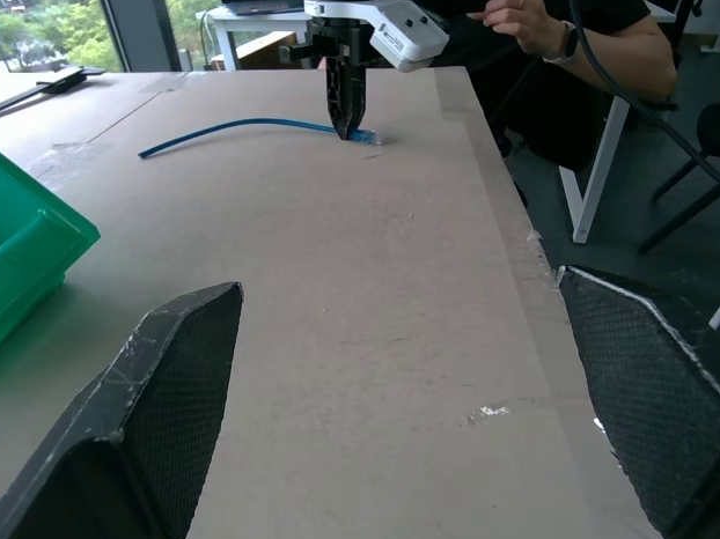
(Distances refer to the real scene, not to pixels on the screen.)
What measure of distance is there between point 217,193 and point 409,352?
20.8cm

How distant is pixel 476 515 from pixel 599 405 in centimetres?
8.3

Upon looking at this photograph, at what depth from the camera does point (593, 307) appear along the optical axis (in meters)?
0.09

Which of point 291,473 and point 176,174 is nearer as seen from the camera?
point 291,473

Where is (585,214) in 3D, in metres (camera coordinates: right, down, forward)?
(0.632, -0.155, 1.271)

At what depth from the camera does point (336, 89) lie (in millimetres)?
386

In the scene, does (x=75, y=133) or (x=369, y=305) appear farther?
(x=75, y=133)

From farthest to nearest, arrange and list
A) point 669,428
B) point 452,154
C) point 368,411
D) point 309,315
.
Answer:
point 452,154 → point 309,315 → point 368,411 → point 669,428

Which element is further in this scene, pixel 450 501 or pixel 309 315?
pixel 309 315

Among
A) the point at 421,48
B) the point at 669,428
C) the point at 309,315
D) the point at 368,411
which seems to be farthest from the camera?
the point at 421,48

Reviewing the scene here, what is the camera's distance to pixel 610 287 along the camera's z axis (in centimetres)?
8.1

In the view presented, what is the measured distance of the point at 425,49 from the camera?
12.64 inches

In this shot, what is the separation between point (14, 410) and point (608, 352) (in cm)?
22.3

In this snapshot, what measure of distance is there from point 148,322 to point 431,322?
0.540ft

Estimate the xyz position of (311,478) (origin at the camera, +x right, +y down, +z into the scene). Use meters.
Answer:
(-0.017, 0.074, 0.161)

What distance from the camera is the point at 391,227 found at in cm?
29.4

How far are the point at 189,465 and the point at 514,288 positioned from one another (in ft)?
0.66

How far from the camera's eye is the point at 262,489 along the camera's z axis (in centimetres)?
15.8

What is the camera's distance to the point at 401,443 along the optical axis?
17.0 centimetres

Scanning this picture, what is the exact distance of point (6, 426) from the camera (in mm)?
183

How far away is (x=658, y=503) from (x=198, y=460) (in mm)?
73

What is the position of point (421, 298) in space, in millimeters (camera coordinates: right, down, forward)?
(32, 15, 236)

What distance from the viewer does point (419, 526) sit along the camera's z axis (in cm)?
14.6
